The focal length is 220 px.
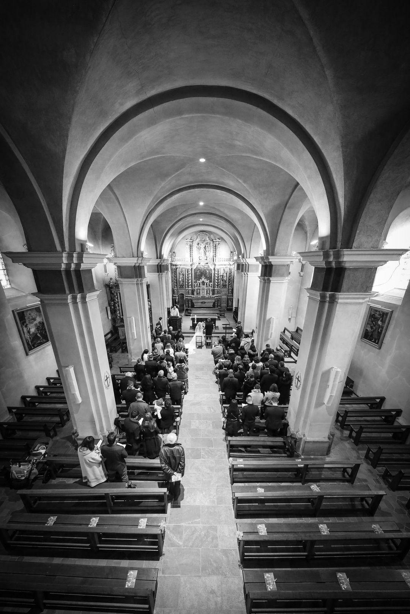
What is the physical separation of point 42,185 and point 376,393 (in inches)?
376

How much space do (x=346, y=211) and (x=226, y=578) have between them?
578 cm

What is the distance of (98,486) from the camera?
3.84m

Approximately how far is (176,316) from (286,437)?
10.0m

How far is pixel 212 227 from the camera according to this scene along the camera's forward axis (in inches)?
775

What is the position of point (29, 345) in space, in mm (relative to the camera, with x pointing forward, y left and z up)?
(7016, 5577, -1209)

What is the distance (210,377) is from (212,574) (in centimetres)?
523

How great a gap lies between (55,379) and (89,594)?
6.46m

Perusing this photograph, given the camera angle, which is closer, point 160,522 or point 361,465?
point 160,522

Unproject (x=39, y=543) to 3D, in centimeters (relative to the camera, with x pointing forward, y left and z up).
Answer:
(335, 250, -358)

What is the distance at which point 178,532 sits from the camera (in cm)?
357

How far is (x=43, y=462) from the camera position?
4.31 meters

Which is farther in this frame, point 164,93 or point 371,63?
point 164,93

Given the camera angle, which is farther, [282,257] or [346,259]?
[282,257]

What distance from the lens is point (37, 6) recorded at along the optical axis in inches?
82.1

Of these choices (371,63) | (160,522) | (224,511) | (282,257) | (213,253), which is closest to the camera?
(371,63)

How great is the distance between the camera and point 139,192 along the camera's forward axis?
7.32 meters

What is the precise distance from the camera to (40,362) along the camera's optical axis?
24.6 feet

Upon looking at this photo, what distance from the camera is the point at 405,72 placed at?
2609mm

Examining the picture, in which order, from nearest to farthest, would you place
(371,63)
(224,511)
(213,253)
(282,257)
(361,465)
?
1. (371,63)
2. (224,511)
3. (361,465)
4. (282,257)
5. (213,253)

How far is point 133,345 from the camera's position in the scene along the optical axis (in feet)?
29.6

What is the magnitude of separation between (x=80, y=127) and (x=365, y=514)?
25.6 feet

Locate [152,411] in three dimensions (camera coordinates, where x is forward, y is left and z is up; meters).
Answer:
(5.38, 1.27, -2.53)
